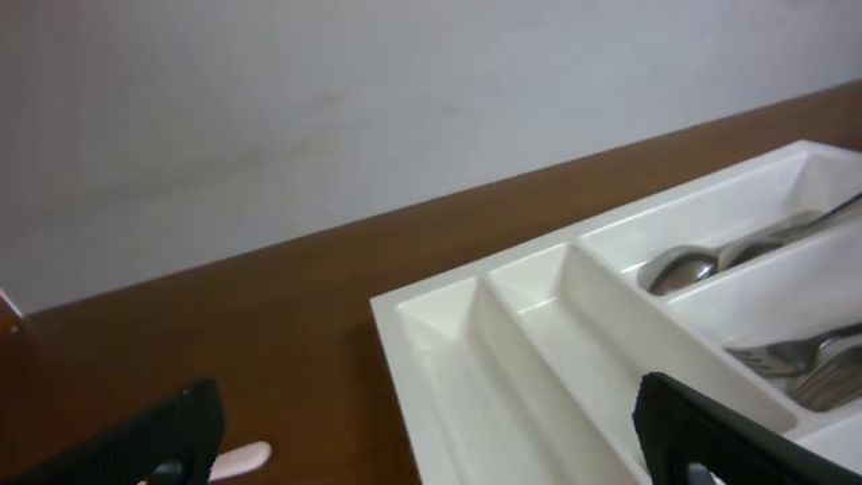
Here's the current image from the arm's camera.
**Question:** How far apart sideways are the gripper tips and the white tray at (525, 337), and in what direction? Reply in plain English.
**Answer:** Probably 6.2 cm right.

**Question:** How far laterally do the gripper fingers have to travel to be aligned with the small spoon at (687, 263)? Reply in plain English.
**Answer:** Estimate: 21.0 cm right.

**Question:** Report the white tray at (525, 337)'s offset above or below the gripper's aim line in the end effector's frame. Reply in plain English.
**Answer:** The gripper should go 11.0 cm down.

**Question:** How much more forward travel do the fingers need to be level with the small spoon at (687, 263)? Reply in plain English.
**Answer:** 24.5 cm from the fingertips.

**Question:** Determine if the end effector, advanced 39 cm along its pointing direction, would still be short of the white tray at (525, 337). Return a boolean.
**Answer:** false

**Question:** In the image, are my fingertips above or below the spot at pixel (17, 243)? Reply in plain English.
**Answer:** In the image, the fingertips are below the spot at pixel (17, 243).

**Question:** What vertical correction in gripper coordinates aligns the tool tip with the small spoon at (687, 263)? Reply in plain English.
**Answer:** Shift 10.0 cm down.

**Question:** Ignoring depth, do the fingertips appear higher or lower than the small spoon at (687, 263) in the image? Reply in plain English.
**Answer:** The fingertips are lower in the image.

